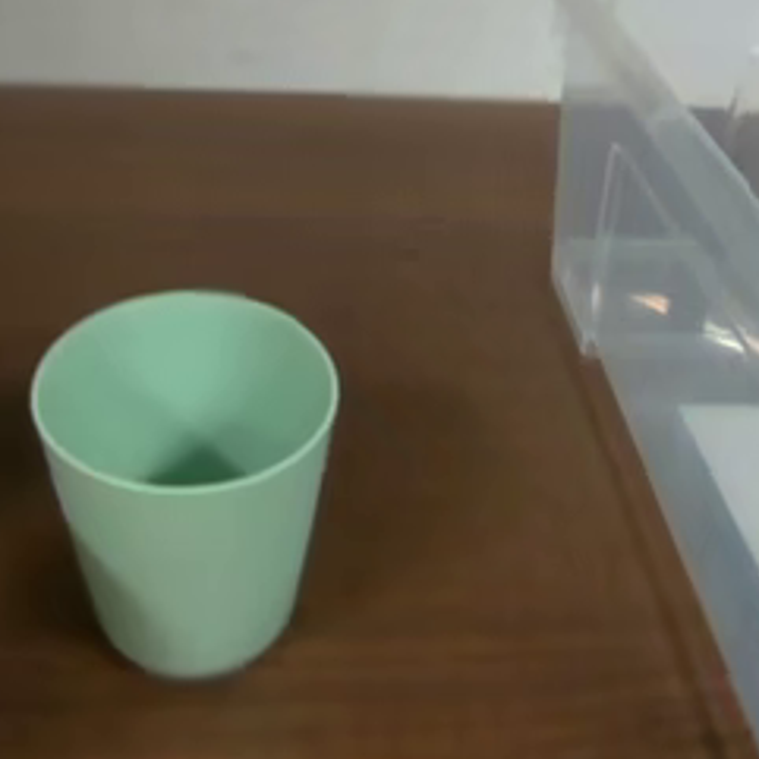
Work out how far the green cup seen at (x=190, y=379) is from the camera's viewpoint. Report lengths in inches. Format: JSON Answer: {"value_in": 11.9}
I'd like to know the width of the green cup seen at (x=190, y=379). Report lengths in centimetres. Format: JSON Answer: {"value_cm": 6.6}
